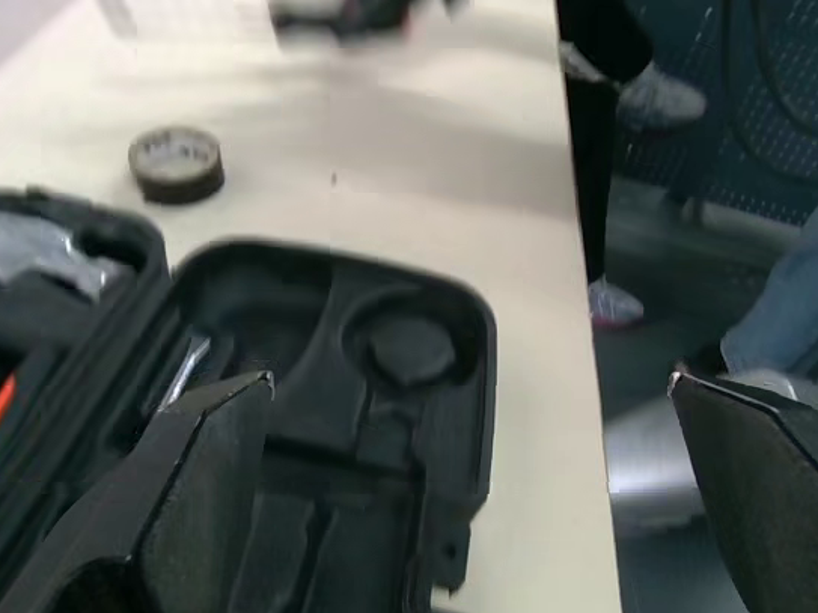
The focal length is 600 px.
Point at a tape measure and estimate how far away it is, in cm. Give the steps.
Location: (177, 158)
Endpoints: (133, 173), (221, 157)
Span in the image = √((221 - 133)² + (173 - 157)²) = 89 px
True span ≈ 4.6 cm
Depth = focal length · true span / span in the image = 600 · 4.6 / 89 = 31.0 cm
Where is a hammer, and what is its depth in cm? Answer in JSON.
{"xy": [23, 241], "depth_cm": 25.6}
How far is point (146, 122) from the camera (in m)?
0.35
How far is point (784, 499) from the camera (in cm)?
7.3
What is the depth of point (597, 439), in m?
0.25
